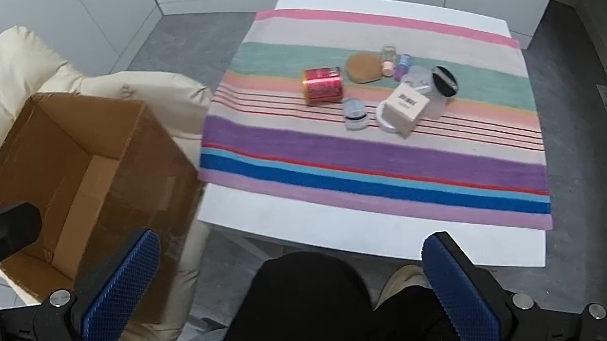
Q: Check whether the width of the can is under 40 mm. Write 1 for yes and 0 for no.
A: 0
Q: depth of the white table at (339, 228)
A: I'd estimate 425 mm.
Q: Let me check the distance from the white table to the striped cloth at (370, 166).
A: Around 104 mm.
